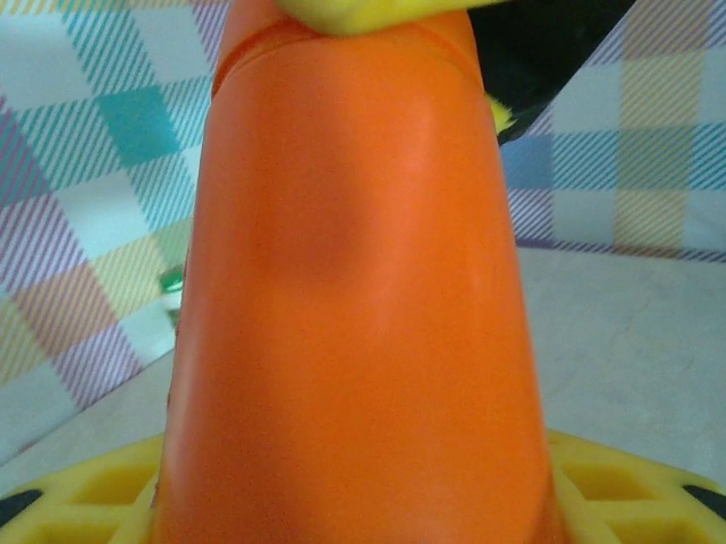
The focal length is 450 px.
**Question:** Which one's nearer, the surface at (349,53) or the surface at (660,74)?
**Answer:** the surface at (349,53)

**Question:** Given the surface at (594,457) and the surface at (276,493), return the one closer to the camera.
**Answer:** the surface at (276,493)

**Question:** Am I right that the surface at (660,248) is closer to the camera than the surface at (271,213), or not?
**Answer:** no

